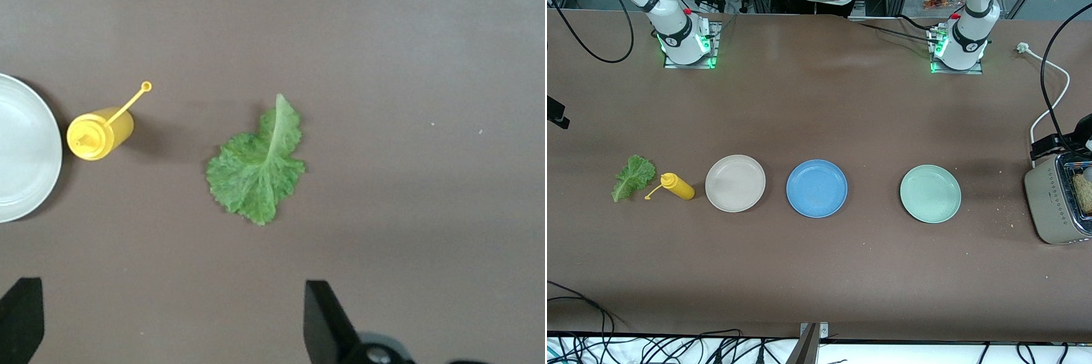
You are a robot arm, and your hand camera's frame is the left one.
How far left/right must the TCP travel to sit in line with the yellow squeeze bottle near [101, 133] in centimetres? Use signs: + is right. -9.0
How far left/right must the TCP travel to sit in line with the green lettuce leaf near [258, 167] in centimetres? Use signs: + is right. +8.0
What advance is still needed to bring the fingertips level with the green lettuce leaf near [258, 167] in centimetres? 40.7
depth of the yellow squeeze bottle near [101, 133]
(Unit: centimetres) 43.6
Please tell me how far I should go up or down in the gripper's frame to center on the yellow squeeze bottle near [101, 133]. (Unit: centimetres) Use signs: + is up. +2.2
